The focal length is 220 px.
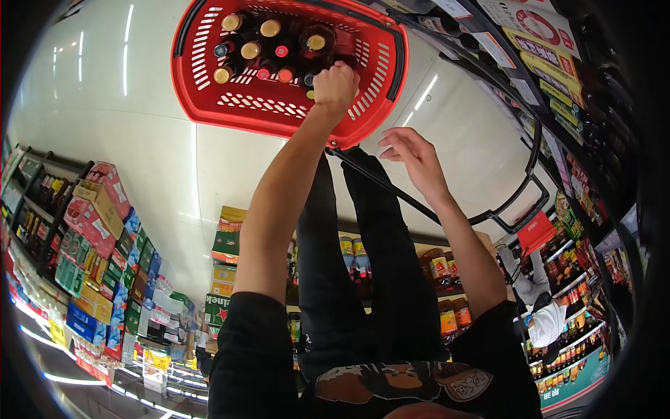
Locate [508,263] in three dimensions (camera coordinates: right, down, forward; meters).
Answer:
(1.797, 0.593, 1.486)

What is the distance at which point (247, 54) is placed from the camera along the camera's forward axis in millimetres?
358

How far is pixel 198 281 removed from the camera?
176.2 cm

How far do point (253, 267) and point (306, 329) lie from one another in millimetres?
331

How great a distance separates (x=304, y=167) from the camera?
30.2cm

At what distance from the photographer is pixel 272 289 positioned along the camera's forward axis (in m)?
0.227

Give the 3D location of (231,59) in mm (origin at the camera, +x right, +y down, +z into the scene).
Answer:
(-242, -363, 412)

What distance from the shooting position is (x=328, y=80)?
34.7 cm

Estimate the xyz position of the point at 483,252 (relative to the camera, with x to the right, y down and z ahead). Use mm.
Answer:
(250, 79, 269)

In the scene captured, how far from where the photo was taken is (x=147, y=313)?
1.087m

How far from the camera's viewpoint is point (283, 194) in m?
0.273

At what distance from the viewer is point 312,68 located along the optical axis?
438 millimetres

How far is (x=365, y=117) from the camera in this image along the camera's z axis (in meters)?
0.460

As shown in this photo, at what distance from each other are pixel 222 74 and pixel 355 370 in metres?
0.608
